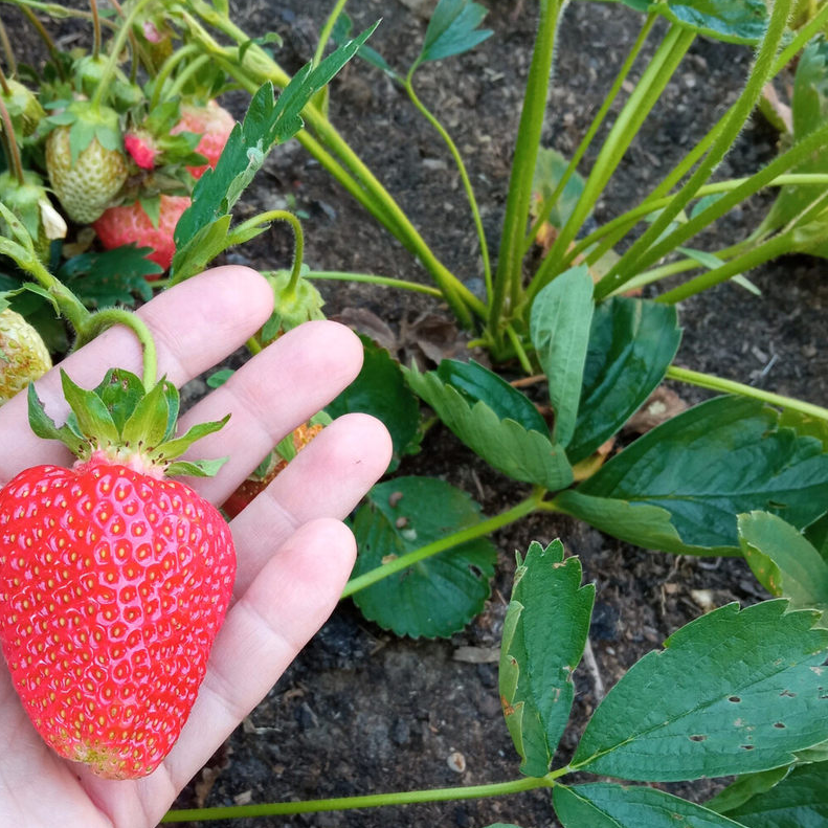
The camera is separated from the strawberry calyx at column 127, row 424 by 28.4 cm.
In this image, the depth of the large red strawberry at column 108, row 578 is roughly 27.4 cm.
The green stalk at column 362, row 801 lies at roughly 33.0 cm from the camera.
Point column 720, row 742 is at a depth of 29.0 cm.
From the lens, point column 810, row 805 is about 31.3 cm away.
From the viewpoint of this photo, point column 141, row 530 is 27.6 cm away.
The real-world distance between point column 141, row 530 and the green stalk at column 362, row 801 is approximately 9.5 cm.
Along the camera's viewing axis, point column 206, row 582 is 28.7 cm out.
